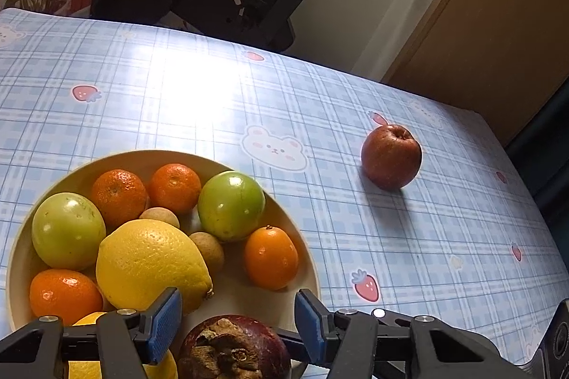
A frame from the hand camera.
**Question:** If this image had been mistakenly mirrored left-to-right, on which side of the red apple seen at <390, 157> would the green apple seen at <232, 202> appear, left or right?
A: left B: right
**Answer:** B: right

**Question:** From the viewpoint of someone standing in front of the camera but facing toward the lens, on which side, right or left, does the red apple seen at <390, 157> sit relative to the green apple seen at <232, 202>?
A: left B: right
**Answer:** A: left

